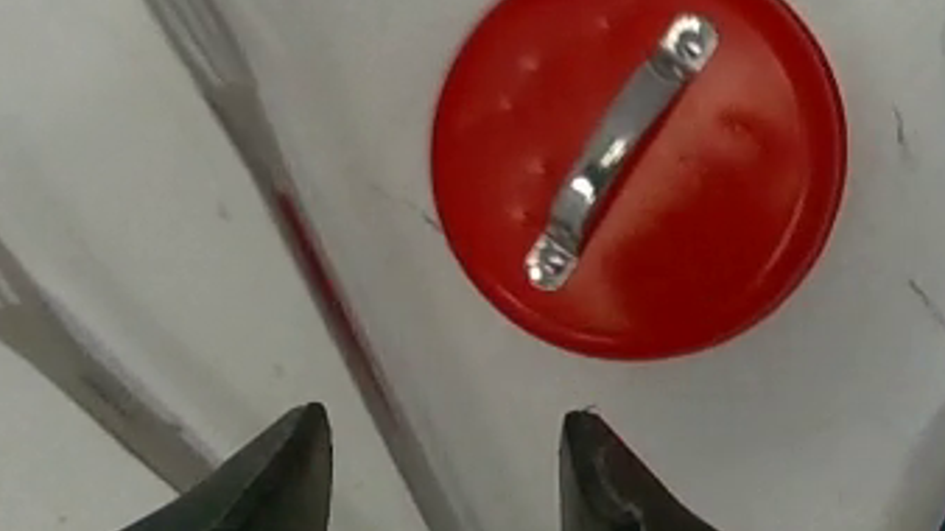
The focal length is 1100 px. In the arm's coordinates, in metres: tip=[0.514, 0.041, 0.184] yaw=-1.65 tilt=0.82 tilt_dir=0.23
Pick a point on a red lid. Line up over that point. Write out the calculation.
Red lid: at (717, 219)
Where the gripper would land: (639, 319)
Gap right in the picture ≈ 0.020 m
Gap up in the picture ≈ 0.026 m
Picture right, in the arm's axes = (cos(yaw), sin(yaw)) = (cos(-1.65), sin(-1.65)) = (-0.079, -0.997)
Picture up, in the arm's axes = (-sin(yaw), cos(yaw)) = (0.997, -0.079)
Move = gap right * picture right + gap up * picture up = 0.020 * (-0.079, -0.997) + 0.026 * (0.997, -0.079) = (0.024, -0.022) m
Target = tip + move = (0.514, 0.041) + (0.024, -0.022) = (0.538, 0.019) m
Length of the move = sqrt(0.024^2 + (-0.022)^2) = 0.033 m
Lined up to begin with (within 0.02 m)? 0.033 >= 0.02, so no
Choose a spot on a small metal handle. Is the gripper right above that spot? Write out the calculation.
Small metal handle: at (686, 48)
Where the gripper would land: (639, 319)
Gap right in the picture ≈ 0.012 m
Gap up in the picture ≈ 0.067 m
Picture right, in the arm's axes = (cos(yaw), sin(yaw)) = (cos(-1.65), sin(-1.65)) = (-0.079, -0.997)
Picture up, in the arm's axes = (-sin(yaw), cos(yaw)) = (0.997, -0.079)
Move = gap right * picture right + gap up * picture up = 0.012 * (-0.079, -0.997) + 0.067 * (0.997, -0.079) = (0.066, -0.017) m
Target = tip + move = (0.514, 0.041) + (0.066, -0.017) = (0.580, 0.024) m
Length of the move = sqrt(0.066^2 + (-0.017)^2) = 0.068 m
Lined up (within 0.02 m)? 0.068 >= 0.02, so no
